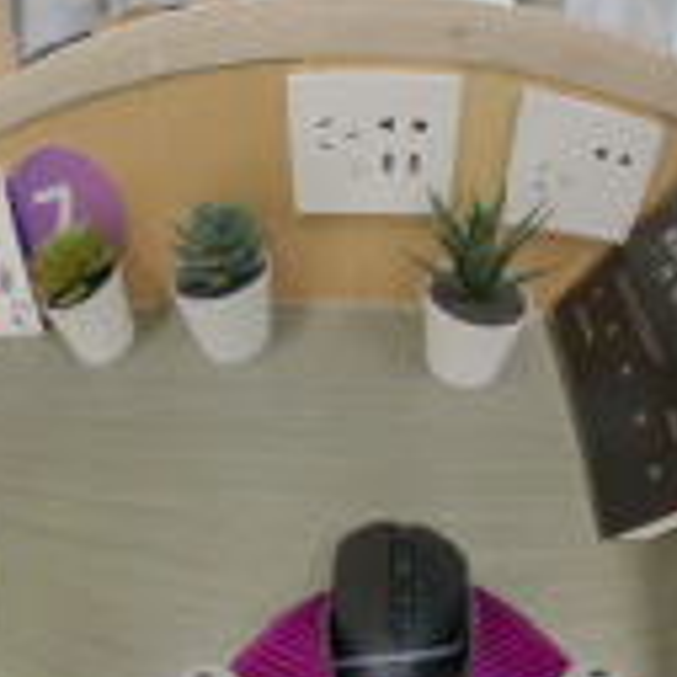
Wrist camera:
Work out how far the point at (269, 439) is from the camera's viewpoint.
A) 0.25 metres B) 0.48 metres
A
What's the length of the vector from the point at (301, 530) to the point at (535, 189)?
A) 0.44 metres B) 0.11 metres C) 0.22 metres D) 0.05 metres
C
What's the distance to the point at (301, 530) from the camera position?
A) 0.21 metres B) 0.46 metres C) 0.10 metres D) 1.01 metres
A
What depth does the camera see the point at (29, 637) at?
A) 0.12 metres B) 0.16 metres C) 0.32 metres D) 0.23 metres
B
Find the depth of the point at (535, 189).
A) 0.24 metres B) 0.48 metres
A
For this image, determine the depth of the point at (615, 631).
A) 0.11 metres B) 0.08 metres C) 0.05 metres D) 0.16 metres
D
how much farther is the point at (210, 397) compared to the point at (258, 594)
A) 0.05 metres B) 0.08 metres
B
